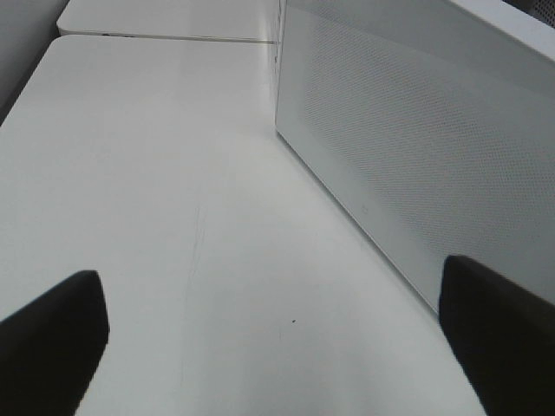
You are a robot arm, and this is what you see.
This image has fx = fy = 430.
Along the optical axis, the spot at x=394, y=272 lies beyond the spot at x=473, y=364 by 31.4 cm.
In camera coordinates, the spot at x=401, y=223 has a depth of 38.9 cm.
Measured in 3D, the distance from the spot at x=394, y=272 to the spot at x=401, y=223 is 6.0 cm.
Comparing the spot at x=401, y=295 and the spot at x=551, y=196, the smaller distance from the camera belongs to the spot at x=551, y=196.
The direct distance between the spot at x=128, y=81 and the spot at x=401, y=295 works out to 45.8 cm.
Depth comparison of the spot at x=128, y=81 and the spot at x=375, y=172: the farther is the spot at x=128, y=81.
